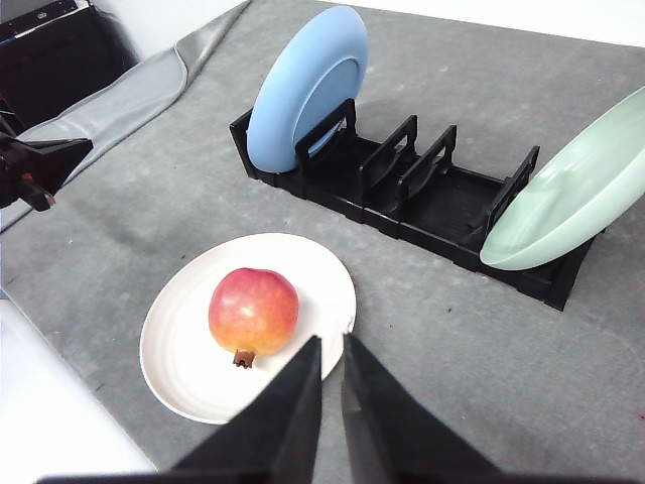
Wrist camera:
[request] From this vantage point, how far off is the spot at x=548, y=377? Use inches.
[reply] 14.2 inches
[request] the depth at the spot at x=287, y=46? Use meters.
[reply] 0.425 meters
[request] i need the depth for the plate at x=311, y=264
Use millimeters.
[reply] 465 millimeters
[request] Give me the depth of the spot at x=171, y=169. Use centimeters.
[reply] 64.3 centimeters
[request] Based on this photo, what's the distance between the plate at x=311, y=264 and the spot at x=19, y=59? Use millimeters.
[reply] 1457 millimeters
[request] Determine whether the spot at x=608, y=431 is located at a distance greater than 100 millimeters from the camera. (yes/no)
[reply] yes
